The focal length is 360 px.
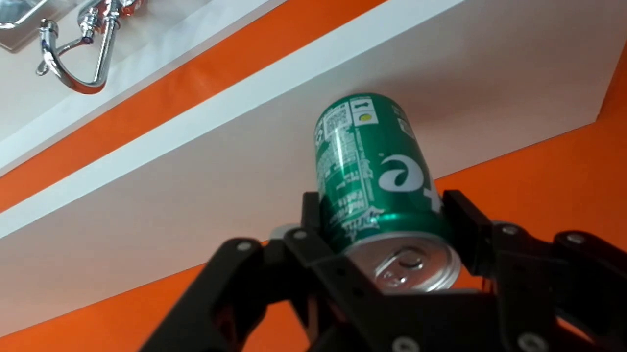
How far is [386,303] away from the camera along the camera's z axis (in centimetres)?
8.3

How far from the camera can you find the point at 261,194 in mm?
311

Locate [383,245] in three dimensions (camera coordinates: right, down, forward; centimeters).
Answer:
(2.3, 2.4, 12.6)

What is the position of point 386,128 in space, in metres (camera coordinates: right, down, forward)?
(0.031, -0.022, 0.162)

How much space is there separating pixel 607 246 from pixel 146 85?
0.752 meters

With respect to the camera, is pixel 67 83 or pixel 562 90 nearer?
pixel 562 90

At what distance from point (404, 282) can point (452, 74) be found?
14.2 centimetres

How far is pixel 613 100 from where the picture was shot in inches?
12.75

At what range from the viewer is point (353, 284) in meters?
0.091

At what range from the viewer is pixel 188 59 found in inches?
26.26

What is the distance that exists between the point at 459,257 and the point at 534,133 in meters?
0.238

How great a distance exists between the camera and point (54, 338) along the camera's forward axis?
0.540 meters

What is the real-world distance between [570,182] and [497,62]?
0.164 metres

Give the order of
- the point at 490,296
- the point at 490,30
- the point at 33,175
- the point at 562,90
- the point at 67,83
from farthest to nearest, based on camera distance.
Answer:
the point at 33,175 > the point at 67,83 > the point at 562,90 > the point at 490,30 > the point at 490,296

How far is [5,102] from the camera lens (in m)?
0.812

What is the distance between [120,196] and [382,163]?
0.220m

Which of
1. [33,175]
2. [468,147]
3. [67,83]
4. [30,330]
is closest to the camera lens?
[468,147]

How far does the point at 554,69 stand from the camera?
240mm

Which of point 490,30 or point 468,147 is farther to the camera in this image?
point 468,147

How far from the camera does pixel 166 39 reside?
0.700 metres

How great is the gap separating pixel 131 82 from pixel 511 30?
0.700 metres

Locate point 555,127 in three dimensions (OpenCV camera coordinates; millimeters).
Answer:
(210, -43, 317)

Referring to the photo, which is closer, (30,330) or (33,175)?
(30,330)
